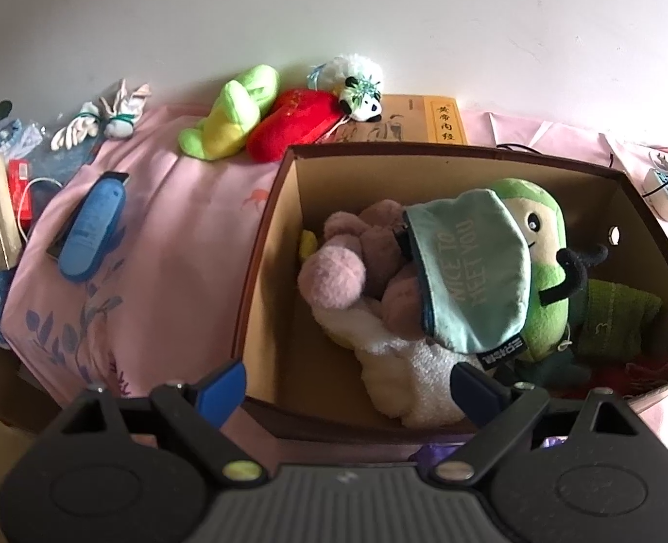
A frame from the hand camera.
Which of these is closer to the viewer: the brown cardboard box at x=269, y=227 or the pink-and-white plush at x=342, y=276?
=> pink-and-white plush
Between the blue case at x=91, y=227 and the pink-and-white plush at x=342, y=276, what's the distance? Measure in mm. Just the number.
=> 364
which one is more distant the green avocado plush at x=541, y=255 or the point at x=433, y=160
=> point at x=433, y=160
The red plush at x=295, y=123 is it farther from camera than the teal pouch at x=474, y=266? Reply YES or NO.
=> YES
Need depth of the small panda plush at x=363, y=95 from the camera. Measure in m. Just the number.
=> 0.469
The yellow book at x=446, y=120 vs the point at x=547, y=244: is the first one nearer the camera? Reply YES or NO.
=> NO
